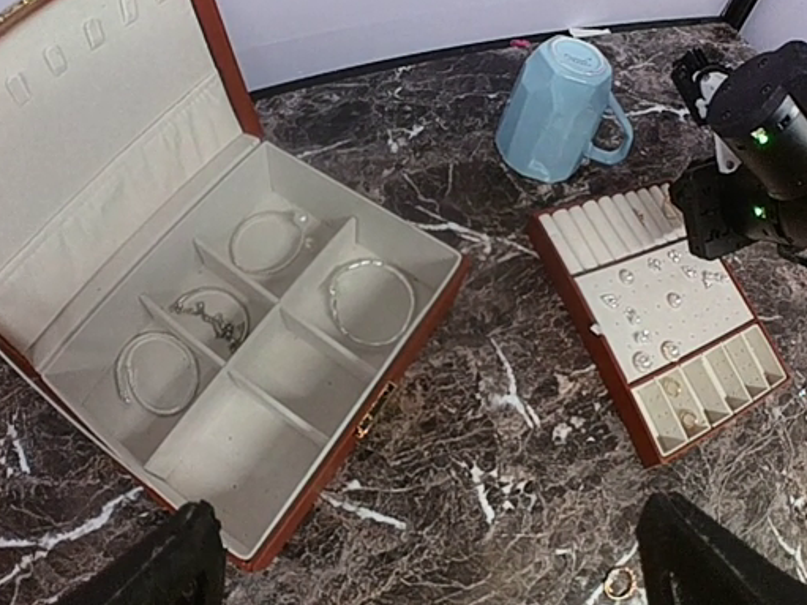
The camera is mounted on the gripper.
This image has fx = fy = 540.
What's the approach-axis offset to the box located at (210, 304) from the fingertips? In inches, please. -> 9.9
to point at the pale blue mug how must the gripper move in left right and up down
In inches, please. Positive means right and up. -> 4.1, 1.3
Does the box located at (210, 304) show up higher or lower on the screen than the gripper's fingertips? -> higher
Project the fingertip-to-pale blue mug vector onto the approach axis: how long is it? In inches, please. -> 13.6
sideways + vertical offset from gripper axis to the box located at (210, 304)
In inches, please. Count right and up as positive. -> -6.0, -3.8
